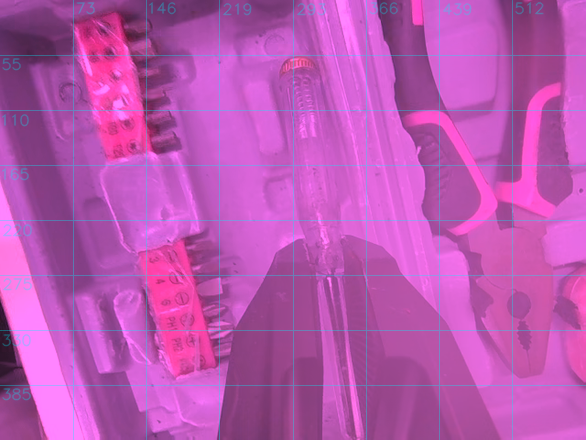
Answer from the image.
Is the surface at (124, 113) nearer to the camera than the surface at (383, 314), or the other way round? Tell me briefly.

Closer: the surface at (383, 314)

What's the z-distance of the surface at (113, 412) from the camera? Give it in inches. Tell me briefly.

Its depth is about 5.2 in.

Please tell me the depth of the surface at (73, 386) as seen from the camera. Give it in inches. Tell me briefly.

The surface at (73, 386) sits about 5.1 in away.

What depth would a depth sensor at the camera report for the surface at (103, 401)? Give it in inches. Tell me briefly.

About 5.2 in.

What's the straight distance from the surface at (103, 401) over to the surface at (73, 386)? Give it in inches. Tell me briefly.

It comes to 0.5 in.

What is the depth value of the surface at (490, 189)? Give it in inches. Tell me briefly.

4.7 in or so.

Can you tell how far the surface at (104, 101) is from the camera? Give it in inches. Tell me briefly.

Its depth is about 4.7 in.

